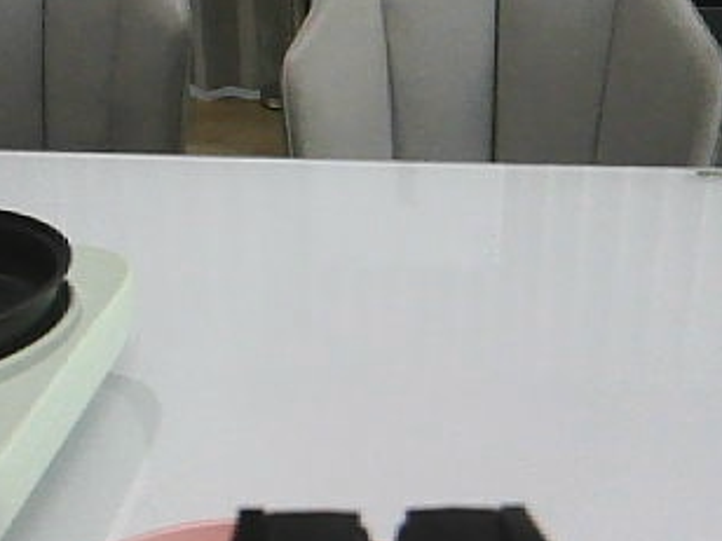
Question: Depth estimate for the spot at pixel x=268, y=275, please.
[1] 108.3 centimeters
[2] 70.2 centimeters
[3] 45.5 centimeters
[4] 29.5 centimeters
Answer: 2

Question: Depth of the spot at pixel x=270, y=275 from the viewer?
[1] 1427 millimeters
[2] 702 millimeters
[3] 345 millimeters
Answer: 2

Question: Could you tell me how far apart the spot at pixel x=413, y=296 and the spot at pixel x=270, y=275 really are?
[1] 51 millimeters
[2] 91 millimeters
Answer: 2

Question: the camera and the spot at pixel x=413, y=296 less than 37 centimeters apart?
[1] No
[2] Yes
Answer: 1

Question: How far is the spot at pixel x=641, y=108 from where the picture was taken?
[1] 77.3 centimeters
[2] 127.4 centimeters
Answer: 2

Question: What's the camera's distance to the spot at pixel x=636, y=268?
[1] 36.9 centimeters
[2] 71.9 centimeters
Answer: 2

